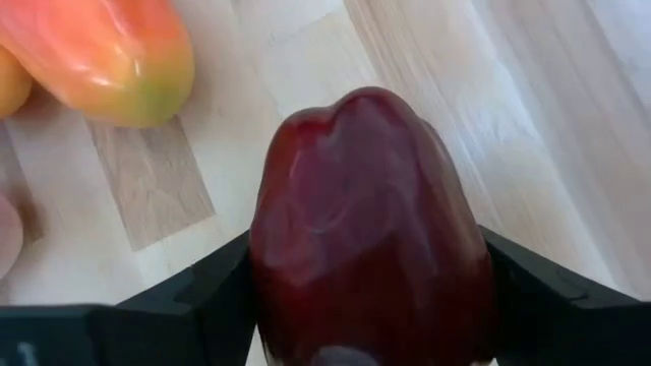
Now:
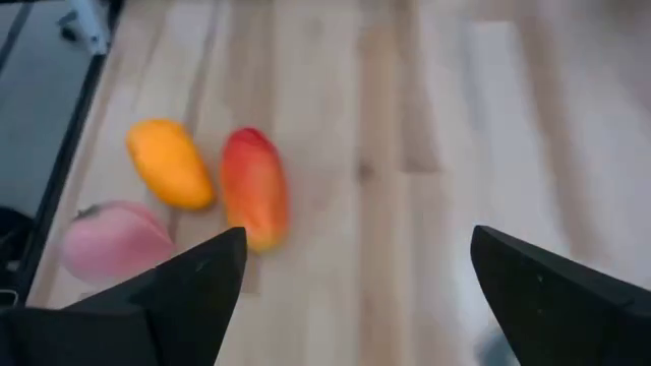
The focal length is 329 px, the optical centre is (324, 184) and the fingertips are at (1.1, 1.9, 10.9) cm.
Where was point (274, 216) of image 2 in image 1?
[136, 18]
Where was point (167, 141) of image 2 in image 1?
out of view
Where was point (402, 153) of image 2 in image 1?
out of view
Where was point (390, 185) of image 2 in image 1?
out of view
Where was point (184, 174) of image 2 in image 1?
out of view
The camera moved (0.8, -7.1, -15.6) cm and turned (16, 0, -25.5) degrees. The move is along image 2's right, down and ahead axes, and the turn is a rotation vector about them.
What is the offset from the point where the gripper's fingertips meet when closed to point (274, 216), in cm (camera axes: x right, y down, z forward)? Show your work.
In image 1: (136, 18)
Lens distortion: small
With the camera's turn undone = (136, 18) rotated by (-16, 0, 25.5) degrees = (219, 64)
Parallax in y = 64 - 216 = -152 px
Pixels from centre = 64 - 184 = -120 px
Depth = (focal length × move down - pixels from centre × move ahead) / parallax = (329 × (-7.1) - (-120) × (-15.6)) / (-152) = (-2335.9 - 1872) / (-152) = -4207.9 / (-152) = 27.7 cm
Right of the camera = (x - centre x) × depth / focal length = (274 - 324) × 27.7 / 329 = -4.2 cm
Down from the camera = (y - centre y) × depth / focal length = (216 - 184) × 27.7 / 329 = 2.7 cm
From the fingertips = (right, down, depth) - fingertips = (-4.2, 2.7, 27.7) - (1.1, 1.9, 10.9) = (-5.3, 0.8, 16.8) cm
Between the fingers? no
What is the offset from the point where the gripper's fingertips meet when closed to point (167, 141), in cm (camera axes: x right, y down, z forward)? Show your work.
In image 1: out of view, so can't triangulate
Depth by eye ≈ 31.3 cm
Right of the camera ≈ -15.1 cm
Down from the camera ≈ -4.1 cm
From the fingertips = (right, down, depth) - fingertips = (-15.1, -4.1, 31.3) - (1.1, 1.9, 10.9) = (-16.2, -6.0, 20.4) cm
Between the fingers? no
